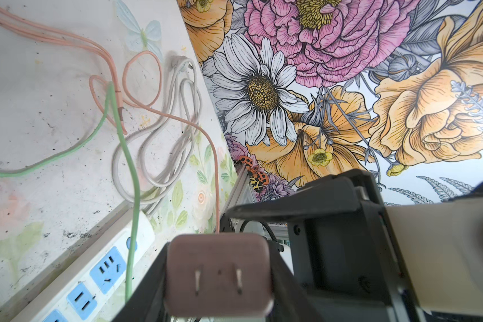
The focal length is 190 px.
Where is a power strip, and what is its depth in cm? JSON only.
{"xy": [73, 298], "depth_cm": 18.9}
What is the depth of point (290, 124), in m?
0.574
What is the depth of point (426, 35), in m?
0.393
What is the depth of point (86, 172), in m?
0.243
